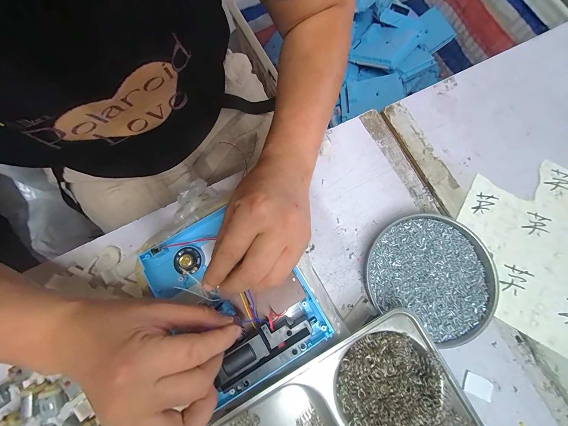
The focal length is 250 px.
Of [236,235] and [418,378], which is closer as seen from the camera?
[236,235]

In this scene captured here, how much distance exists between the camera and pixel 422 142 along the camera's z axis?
0.315 metres

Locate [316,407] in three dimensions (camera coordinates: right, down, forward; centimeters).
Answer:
(3.3, 20.0, 25.4)

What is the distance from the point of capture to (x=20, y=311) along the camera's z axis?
182 mm

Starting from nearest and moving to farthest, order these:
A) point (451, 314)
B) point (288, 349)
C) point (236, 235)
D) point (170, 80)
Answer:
point (236, 235) < point (170, 80) < point (288, 349) < point (451, 314)

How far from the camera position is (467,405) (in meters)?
0.226

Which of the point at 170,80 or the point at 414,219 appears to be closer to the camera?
the point at 170,80

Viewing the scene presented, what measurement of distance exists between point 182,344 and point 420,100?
38.1 centimetres

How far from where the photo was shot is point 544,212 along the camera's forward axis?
0.984 ft

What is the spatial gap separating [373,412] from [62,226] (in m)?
0.746

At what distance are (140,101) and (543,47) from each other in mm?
521

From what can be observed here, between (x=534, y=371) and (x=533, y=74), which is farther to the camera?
(x=533, y=74)

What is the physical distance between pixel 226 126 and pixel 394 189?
261 mm

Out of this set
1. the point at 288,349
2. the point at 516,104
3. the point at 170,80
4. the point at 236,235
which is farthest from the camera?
the point at 516,104

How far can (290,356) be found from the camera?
230 millimetres

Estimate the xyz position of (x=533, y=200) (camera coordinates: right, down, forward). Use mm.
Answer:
(305, -15, 303)

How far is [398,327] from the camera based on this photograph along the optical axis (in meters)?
0.239

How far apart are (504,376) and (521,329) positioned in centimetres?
5.5

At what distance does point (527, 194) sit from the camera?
11.91 inches

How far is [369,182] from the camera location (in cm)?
31.4

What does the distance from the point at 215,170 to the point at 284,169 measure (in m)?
0.177

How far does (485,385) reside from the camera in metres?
0.267

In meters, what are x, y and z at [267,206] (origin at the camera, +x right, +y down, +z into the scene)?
(-0.012, -0.005, 0.180)
